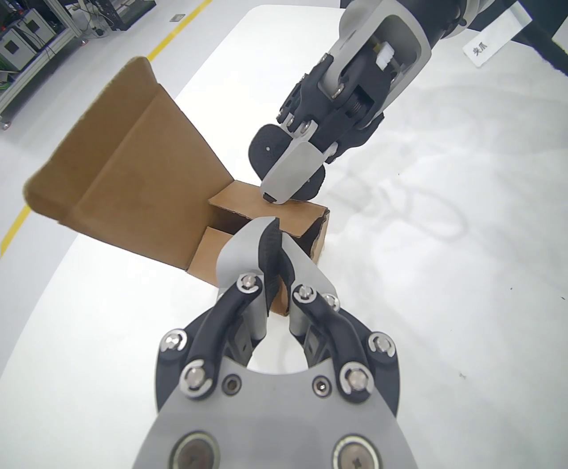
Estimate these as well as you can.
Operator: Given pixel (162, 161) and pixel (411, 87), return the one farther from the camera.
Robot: Pixel (411, 87)
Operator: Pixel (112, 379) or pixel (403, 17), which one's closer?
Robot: Pixel (403, 17)
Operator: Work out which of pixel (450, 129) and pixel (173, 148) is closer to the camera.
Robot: Pixel (173, 148)
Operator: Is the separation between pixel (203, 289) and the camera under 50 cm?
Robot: Yes
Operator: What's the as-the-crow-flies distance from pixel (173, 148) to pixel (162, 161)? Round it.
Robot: 1 cm
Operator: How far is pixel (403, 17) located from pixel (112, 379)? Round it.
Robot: 38 cm
